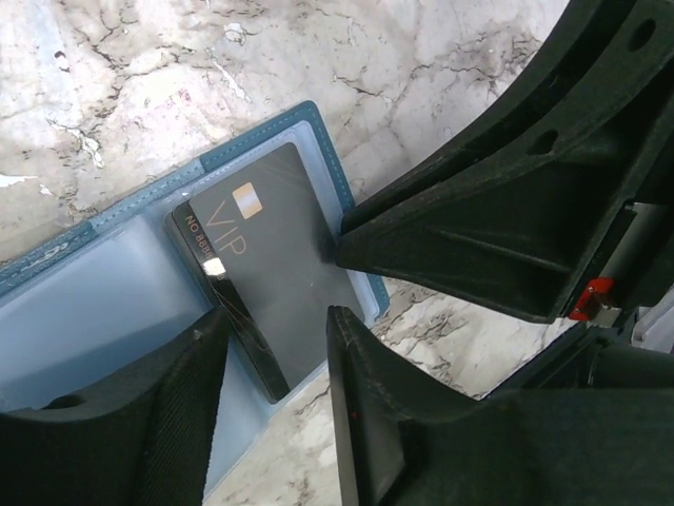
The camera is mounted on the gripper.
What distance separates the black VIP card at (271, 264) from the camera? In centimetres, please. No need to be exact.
It's 17 cm away.
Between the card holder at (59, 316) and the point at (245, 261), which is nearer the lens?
It looks like the card holder at (59, 316) is nearer.
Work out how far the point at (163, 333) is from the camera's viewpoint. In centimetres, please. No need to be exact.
15 cm or so.
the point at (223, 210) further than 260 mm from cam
No
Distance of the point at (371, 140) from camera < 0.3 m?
Yes
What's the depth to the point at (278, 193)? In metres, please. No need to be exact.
Estimated at 0.17 m.
